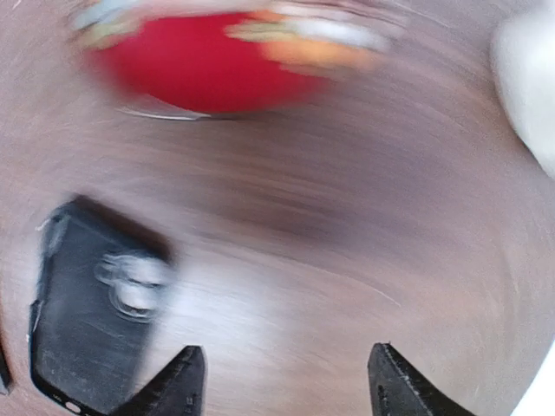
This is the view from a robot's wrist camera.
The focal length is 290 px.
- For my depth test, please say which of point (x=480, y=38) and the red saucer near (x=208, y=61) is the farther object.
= point (x=480, y=38)
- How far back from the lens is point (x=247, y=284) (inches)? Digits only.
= 5.7
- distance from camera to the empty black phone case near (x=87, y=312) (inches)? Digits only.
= 5.4
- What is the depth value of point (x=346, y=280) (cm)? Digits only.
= 15.1
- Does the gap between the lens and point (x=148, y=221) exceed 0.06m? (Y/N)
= Y
